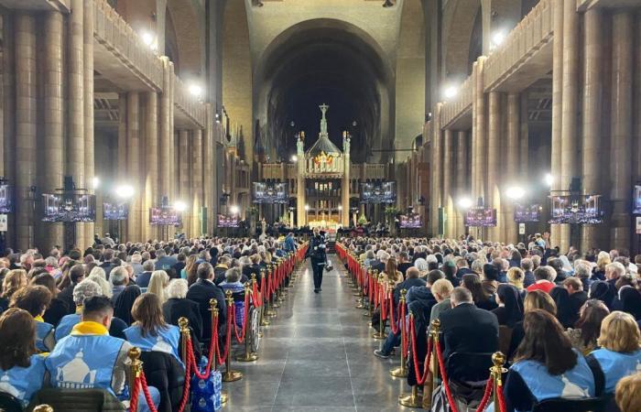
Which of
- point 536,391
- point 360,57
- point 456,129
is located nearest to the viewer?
point 536,391

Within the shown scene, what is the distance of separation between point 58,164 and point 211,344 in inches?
436

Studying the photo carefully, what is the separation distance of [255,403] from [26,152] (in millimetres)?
11651

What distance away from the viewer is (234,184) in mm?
42344

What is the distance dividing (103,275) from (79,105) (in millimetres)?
10240

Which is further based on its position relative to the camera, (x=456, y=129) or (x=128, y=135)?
(x=456, y=129)

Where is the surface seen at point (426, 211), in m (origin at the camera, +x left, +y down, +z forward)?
(-6.87, 0.39, 36.59)

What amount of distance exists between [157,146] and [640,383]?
82.6 feet

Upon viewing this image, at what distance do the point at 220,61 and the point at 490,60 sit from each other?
69.0 ft

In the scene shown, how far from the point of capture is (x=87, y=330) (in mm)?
4230

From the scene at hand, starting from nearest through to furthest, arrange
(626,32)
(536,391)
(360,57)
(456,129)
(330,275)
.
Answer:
(536,391) → (626,32) → (330,275) → (456,129) → (360,57)

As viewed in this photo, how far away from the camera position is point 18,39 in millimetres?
15188

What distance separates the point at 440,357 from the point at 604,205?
11640 mm

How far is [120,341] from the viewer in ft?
13.8

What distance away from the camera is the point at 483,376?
545 cm

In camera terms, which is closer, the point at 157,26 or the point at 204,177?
the point at 157,26

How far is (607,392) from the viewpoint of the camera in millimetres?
3990

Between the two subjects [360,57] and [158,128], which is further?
[360,57]

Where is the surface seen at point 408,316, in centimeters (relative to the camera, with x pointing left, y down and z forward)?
(-116, 144, 738)

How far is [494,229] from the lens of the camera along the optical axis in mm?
24578

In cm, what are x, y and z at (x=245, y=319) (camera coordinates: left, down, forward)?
(119, 180, 898)

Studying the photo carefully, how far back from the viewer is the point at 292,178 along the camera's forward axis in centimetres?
5150

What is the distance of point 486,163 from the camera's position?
2584 centimetres
